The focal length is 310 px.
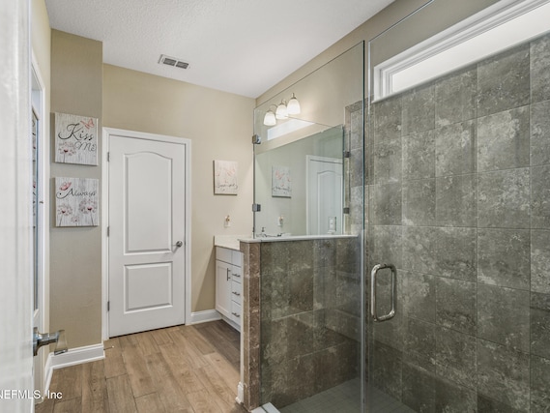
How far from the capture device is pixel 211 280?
3.62 meters

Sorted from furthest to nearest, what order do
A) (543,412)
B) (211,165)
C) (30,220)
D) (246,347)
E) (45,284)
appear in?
(211,165) > (45,284) > (246,347) > (543,412) > (30,220)

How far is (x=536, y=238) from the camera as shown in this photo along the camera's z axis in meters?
1.29

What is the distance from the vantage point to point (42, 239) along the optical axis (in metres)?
2.16

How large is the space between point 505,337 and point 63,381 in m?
2.82

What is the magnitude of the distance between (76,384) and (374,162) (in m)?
2.59

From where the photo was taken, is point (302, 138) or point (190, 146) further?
point (190, 146)

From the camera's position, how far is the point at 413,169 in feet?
5.59

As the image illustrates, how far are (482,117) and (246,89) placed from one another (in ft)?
9.40

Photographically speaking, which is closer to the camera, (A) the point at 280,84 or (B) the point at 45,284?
(B) the point at 45,284

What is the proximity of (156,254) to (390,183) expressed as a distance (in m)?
2.54

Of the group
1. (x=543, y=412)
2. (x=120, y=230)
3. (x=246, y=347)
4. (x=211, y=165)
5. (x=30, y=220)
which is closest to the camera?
(x=30, y=220)

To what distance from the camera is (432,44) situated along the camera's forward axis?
177cm

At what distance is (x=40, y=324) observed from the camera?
6.50ft

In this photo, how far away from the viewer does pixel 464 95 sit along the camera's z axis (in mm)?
1497

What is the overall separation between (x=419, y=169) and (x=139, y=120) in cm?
282

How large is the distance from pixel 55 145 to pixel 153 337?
78.6 inches

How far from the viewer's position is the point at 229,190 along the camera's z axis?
3775 millimetres

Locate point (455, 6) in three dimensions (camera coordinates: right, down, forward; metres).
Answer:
(0.91, -1.00, 1.56)

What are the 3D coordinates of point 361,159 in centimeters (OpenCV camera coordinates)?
(51, -28, 182)

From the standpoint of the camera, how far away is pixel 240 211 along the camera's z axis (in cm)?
387

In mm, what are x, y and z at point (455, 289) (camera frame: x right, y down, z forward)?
(912, 420, 1572)
